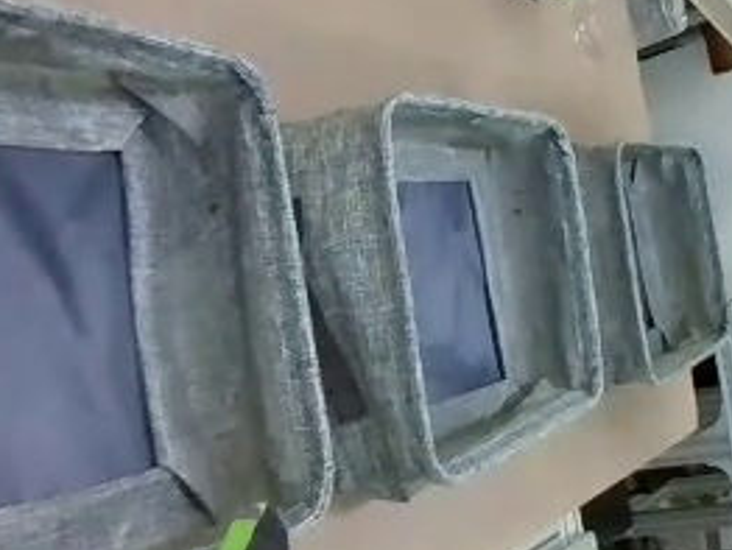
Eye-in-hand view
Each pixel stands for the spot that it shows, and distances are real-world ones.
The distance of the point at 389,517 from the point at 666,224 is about 59.4 cm.
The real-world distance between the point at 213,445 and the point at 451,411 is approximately 24.5 cm.
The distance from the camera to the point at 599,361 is 76.8 cm.
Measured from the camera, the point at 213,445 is 49.5 cm away.
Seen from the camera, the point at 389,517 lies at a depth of 63.6 cm.
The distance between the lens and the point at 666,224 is 108.9 cm.
